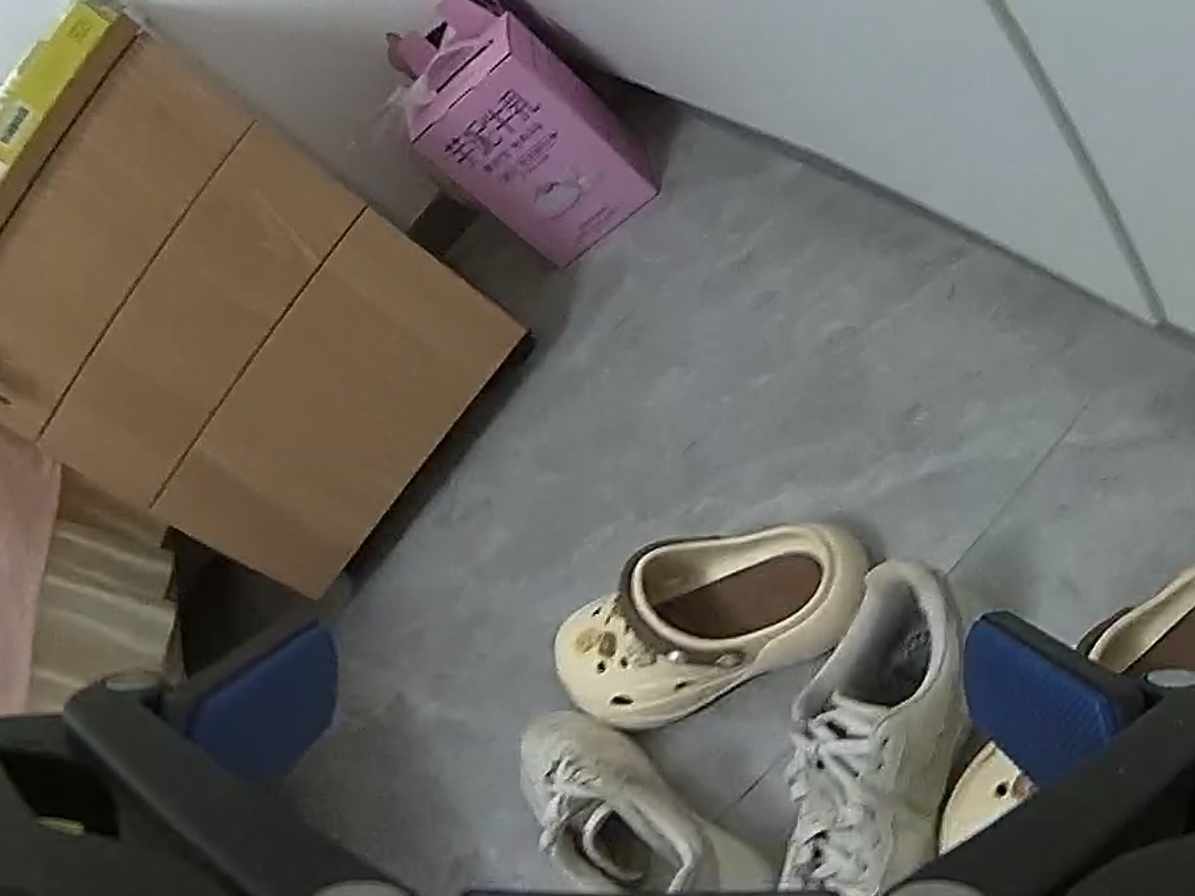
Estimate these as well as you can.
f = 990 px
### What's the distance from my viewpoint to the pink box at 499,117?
95.6 cm

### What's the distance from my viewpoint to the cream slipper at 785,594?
69.7 cm

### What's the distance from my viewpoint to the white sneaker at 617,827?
67.7 cm

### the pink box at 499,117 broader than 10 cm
yes

